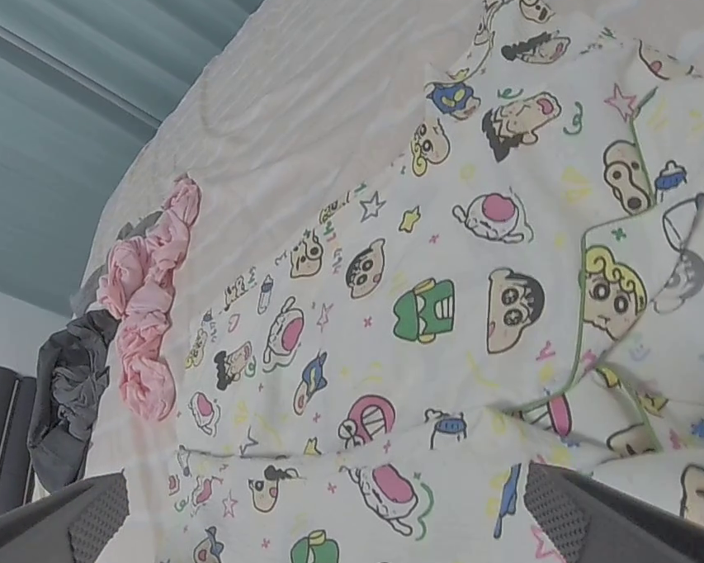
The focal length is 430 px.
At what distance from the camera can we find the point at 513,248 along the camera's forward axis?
0.859 feet

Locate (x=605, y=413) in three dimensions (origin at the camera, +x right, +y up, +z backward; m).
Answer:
(0.124, -0.065, -0.190)

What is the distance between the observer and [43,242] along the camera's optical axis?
1.898 m

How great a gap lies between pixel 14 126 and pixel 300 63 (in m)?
1.521

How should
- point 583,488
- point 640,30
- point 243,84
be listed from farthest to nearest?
point 243,84 > point 640,30 > point 583,488

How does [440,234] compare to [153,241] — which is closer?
[440,234]

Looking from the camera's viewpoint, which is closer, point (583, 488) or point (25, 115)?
point (583, 488)

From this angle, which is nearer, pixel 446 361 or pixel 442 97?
pixel 446 361

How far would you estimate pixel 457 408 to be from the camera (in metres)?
0.252

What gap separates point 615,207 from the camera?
0.223 meters

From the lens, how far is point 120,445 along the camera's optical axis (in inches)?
22.75

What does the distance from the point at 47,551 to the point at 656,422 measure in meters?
0.222

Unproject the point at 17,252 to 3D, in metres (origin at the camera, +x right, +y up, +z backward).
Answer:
(-1.807, 0.147, -1.910)

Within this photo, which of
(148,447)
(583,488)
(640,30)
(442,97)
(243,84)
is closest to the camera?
(583,488)

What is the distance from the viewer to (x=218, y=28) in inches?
51.46

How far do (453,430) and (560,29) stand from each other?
0.925 ft

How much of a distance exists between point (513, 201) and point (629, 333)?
11.0 centimetres

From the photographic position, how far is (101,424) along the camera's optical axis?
669mm

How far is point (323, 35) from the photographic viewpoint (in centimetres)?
62.9

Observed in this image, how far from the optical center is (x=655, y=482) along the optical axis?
0.139 metres

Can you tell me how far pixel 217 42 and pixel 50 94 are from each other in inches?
27.52

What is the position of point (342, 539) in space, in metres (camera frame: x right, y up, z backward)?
(-0.004, -0.168, -0.255)
